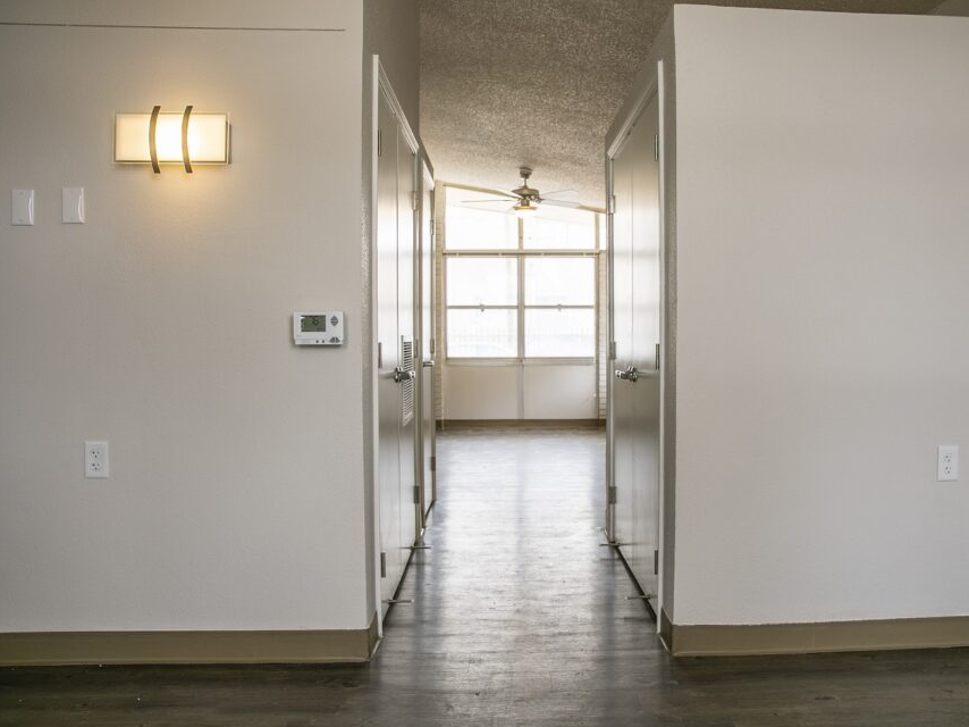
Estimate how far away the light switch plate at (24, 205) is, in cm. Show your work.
Edge pixels: (23, 188), (23, 226)
Physical size ~ 12.4 cm
Size in pixels = 226 - 188 = 38 px
Focal length ~ 760 px
Distance = focal length * physical size / size in pixels = 760 * 12.4 / 38 = 248.0 cm
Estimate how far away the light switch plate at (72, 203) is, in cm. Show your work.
Edge pixels: (73, 187), (73, 224)
Physical size ~ 12.1 cm
Size in pixels = 224 - 187 = 37 px
Distance = focal length * physical size / size in pixels = 760 * 12.1 / 37 = 248.5 cm
